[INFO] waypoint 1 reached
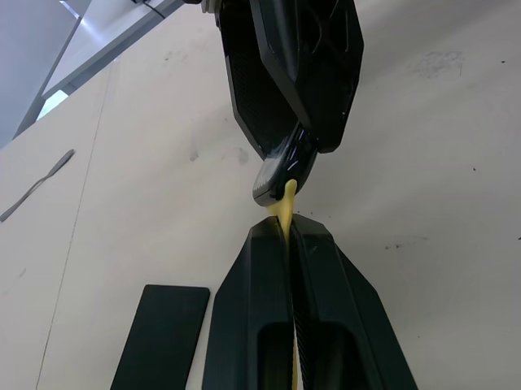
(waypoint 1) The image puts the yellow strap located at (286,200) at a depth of 3.7in.
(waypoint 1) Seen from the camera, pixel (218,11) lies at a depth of 5.1in.
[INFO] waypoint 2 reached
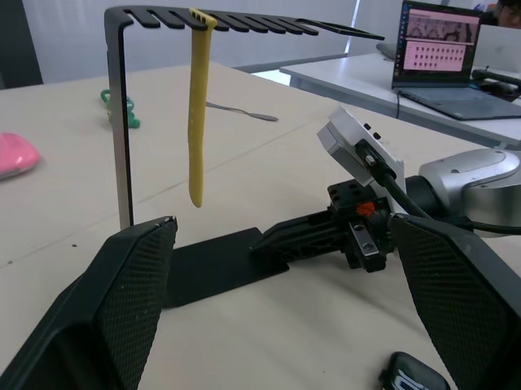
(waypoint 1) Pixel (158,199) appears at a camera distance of 10.3in.
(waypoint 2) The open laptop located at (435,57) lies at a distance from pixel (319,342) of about 38.9in.
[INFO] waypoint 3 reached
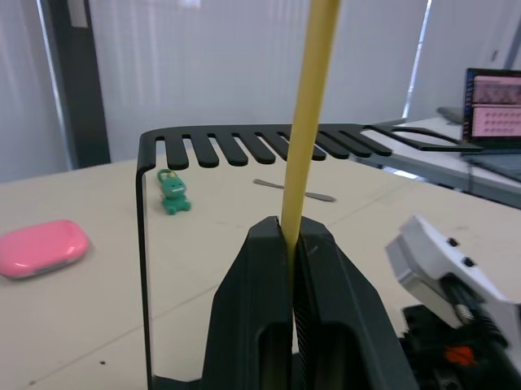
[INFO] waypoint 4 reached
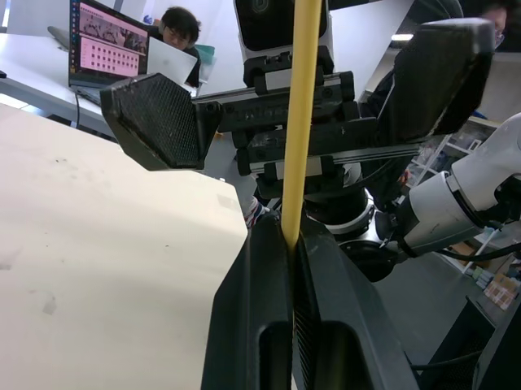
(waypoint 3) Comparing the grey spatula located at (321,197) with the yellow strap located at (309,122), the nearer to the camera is the yellow strap.
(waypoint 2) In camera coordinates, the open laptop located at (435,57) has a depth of 36.0in.
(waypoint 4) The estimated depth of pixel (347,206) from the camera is 11.6in.
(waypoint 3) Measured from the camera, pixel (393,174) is 25.1in away.
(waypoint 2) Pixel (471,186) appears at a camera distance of 8.6in.
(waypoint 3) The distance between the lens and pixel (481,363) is 5.4in.
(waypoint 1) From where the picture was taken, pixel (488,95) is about 6.3in away.
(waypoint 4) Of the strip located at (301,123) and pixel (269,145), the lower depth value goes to the strip located at (301,123).
